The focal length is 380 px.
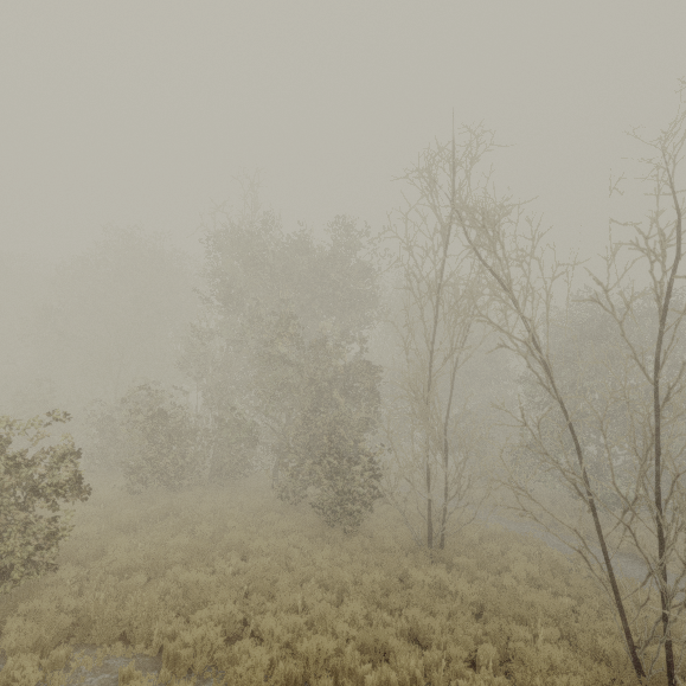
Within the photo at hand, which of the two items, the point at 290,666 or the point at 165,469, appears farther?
the point at 165,469

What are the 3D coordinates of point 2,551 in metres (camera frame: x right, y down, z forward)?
(-5.92, 3.64, 6.80)

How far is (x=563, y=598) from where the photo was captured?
9.35 metres

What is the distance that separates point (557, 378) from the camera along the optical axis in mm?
20239

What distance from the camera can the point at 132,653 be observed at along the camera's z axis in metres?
6.70

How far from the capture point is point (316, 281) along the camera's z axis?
18.2 m

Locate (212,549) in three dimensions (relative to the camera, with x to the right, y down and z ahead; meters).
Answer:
(-3.95, 6.27, 11.70)

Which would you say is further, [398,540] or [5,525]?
[398,540]

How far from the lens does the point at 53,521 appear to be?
315 inches

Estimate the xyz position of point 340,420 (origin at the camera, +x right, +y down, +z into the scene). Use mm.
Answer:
(-77, 3265, 16089)

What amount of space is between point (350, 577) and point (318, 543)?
2682mm

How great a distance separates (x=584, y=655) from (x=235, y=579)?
7333 mm

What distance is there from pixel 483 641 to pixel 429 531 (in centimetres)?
392

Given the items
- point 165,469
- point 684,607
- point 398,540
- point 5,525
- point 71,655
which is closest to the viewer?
point 684,607

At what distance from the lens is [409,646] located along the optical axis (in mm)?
7317

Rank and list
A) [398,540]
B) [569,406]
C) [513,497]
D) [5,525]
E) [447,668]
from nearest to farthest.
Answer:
[447,668] < [5,525] < [398,540] < [569,406] < [513,497]

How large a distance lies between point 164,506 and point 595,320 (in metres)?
21.8

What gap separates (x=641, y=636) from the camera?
783 centimetres

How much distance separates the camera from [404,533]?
1348cm

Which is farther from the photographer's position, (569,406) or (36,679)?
(569,406)

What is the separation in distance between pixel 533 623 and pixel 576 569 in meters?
5.80

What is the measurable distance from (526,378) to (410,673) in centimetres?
1650

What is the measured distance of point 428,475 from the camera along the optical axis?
1172cm
